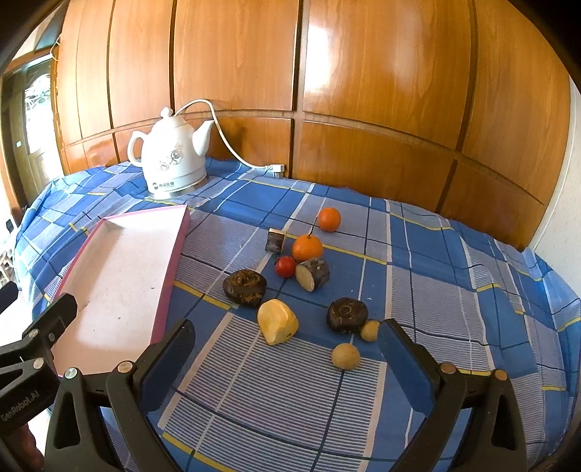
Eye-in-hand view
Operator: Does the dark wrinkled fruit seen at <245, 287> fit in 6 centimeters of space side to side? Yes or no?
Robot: yes
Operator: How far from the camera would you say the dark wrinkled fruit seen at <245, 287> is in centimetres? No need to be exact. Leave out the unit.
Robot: 23
